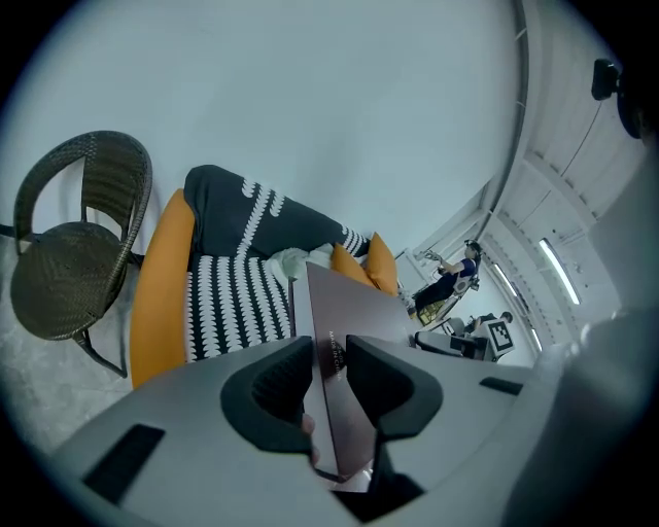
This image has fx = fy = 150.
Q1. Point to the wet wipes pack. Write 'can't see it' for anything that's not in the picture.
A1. can't see it

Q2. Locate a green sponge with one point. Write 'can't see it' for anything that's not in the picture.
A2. can't see it

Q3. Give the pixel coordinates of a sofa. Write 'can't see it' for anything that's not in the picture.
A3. (232,294)

